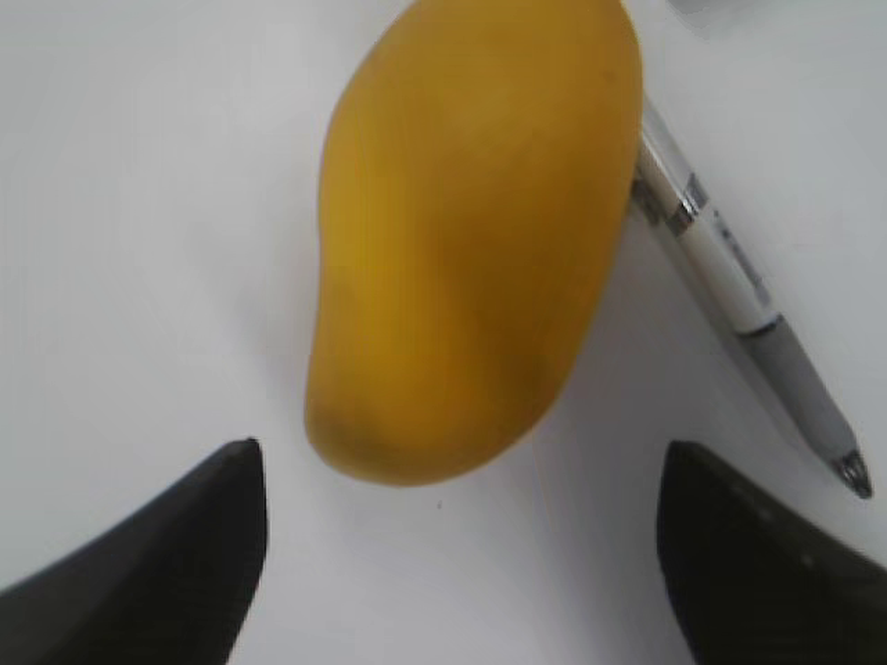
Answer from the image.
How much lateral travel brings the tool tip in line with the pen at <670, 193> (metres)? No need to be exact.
0.05 metres to the right.
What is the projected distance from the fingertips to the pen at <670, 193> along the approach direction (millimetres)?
65 millimetres.
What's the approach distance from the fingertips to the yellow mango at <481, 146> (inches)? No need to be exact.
1 inch.
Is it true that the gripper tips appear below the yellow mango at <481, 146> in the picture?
Yes.
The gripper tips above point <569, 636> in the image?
Yes.
